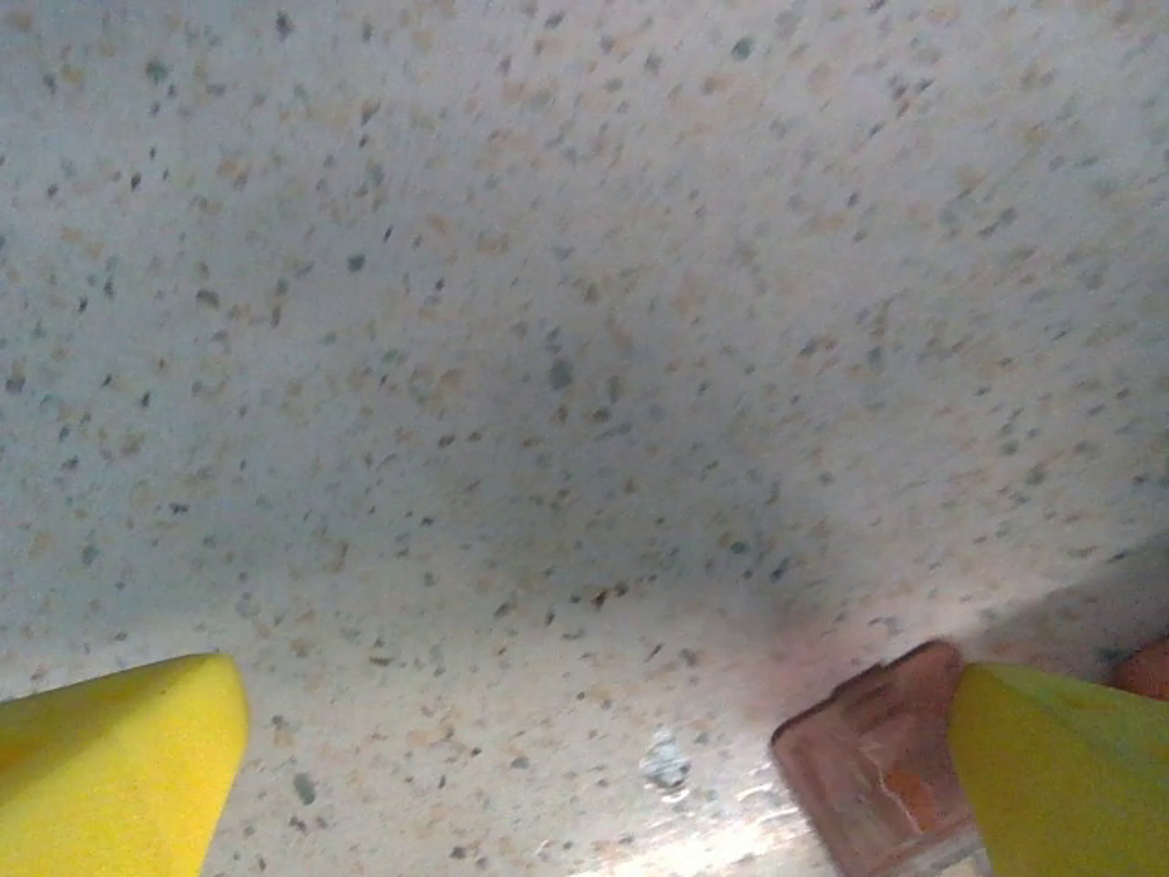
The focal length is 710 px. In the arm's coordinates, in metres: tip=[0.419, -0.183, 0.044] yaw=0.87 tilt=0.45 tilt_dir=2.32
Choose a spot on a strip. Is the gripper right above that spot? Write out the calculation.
Strip: at (874, 768)
Going straight down, the gripper lands at: (584, 630)
Error right in the image: about 0.052 m
Error up in the image: about -0.026 m
Image right, in the arm's axes = (cos(yaw), sin(yaw)) = (cos(0.87), sin(0.87)) = (0.645, 0.764)
Image up, in the arm's axes = (-sin(yaw), cos(yaw)) = (-0.764, 0.645)
Move = error right * image right + error up * image up = 0.052 * (0.645, 0.764) + (-0.026) * (-0.764, 0.645) = (0.053, 0.023) m
Goal = tip + move = (0.419, -0.183) + (0.053, 0.023) = (0.472, -0.160) m
Length of the move = sqrt(0.053^2 + 0.023^2) = 0.058 m
Lined up (within 0.02 m)? 0.058 >= 0.02, so no
